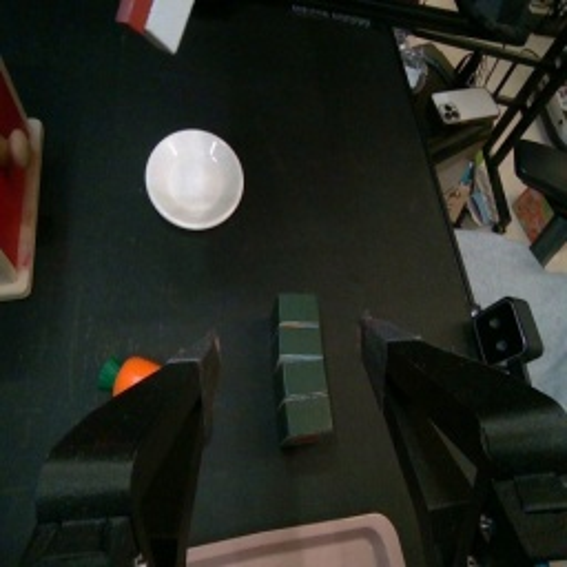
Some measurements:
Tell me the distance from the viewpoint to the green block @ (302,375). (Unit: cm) approximately 27.5 cm
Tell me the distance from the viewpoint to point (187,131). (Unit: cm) approximately 37.2 cm
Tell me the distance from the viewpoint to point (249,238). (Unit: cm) approximately 35.4 cm
